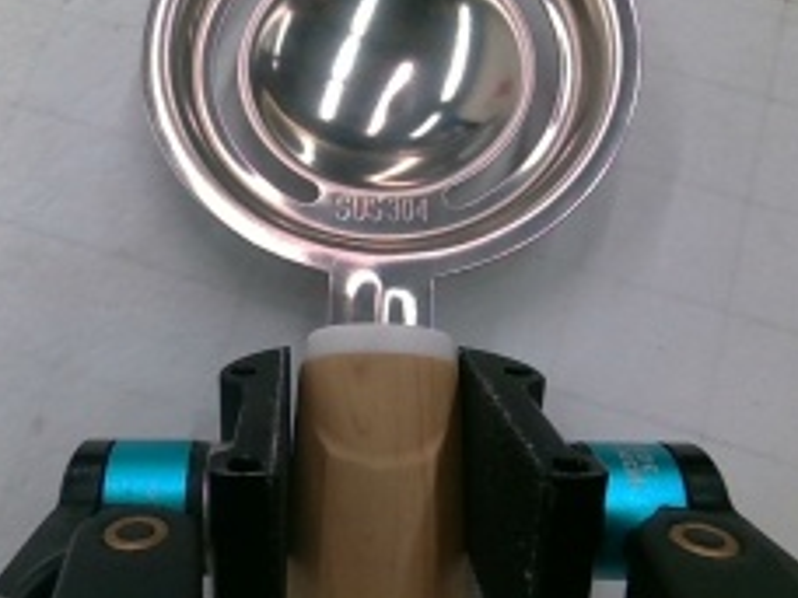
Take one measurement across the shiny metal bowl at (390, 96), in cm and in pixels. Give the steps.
Real span ≈ 6.0 cm
Edge pixels: (159, 139), (617, 139)
Apparent span = 617 - 159 = 458 px
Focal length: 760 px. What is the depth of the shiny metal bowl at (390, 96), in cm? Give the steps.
Depth = focal length × real span / apparent span = 760 × 6.0 / 458 = 10.0 cm
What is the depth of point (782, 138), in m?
0.125
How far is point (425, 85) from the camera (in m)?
0.102
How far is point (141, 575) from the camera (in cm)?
6.2
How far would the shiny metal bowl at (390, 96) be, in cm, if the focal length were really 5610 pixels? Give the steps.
Depth = focal length × real span / apparent span = 5610 × 6.0 / 458 = 73.5 cm
